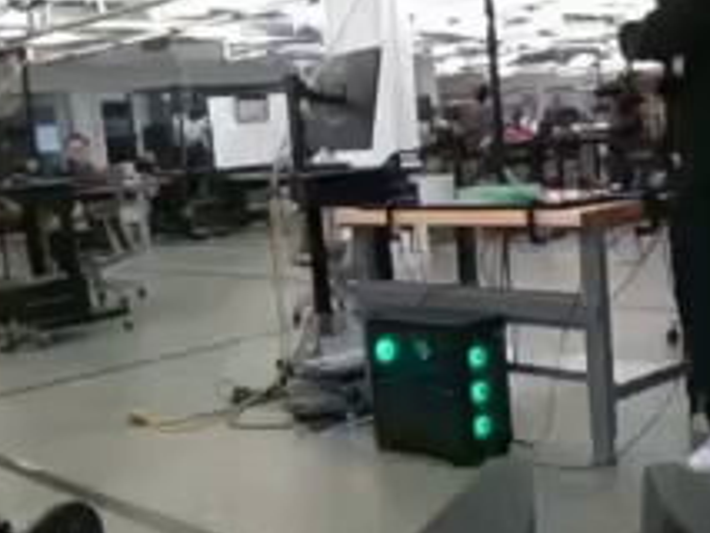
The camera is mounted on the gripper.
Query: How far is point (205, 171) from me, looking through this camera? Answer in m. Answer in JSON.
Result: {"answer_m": 6.11}
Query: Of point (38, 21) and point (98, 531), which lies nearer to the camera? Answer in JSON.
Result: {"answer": "point (98, 531)"}
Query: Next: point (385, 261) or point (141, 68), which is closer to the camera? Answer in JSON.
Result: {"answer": "point (385, 261)"}
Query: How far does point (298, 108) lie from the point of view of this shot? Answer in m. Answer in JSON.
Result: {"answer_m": 4.46}
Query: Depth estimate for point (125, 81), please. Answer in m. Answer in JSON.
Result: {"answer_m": 6.18}
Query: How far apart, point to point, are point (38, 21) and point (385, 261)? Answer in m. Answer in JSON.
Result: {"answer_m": 2.61}
